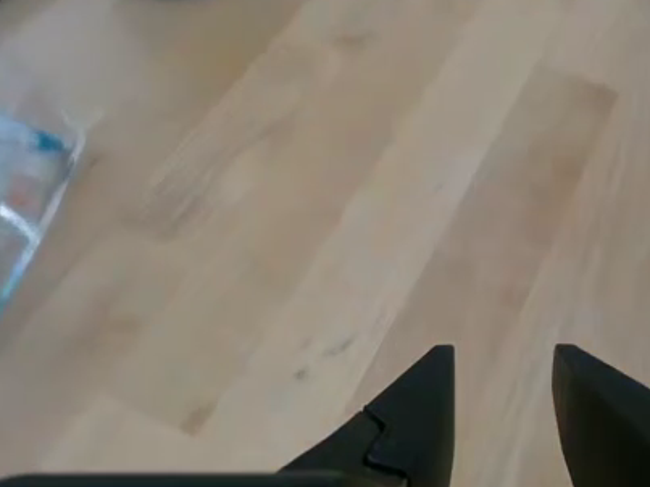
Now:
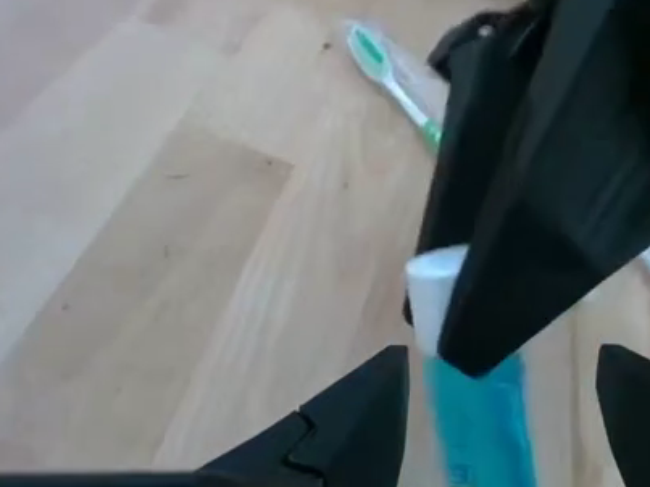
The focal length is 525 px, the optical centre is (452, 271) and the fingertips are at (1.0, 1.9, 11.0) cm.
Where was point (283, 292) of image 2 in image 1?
[609, 192]
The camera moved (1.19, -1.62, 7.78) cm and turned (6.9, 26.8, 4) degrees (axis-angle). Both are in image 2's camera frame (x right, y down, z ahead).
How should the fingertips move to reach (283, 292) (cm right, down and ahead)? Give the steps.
In image 1: (609, 192)
Lens distortion: small
Without the rotation = (609, 192) rotated by (-6.9, -26.8, -4) degrees = (354, 256)
Disparity in x = 354 - 283 = 71 px
Pixels from centre = 354 - 452 = -98 px
Depth = (focal length · move right - pixels from centre · move ahead) / disparity = (525 · 1.19 - (-98) · 7.78) / 71 = (624.75 - (-762.44)) / 71 = 1387.19 / 71 = 19.5 cm
Right of the camera = (x - centre x) · depth / focal length = (283 - 452) · 19.5 / 525 = -6.3 cm
Down from the camera = (y - centre y) · depth / focal length = (292 - 271) · 19.5 / 525 = 0.8 cm
From the fingertips = (right, down, depth) - fingertips = (-6.3, 0.8, 19.5) - (1.0, 1.9, 11.0) = (-7.3, -1.1, 8.5) cm
Between the fingers? no
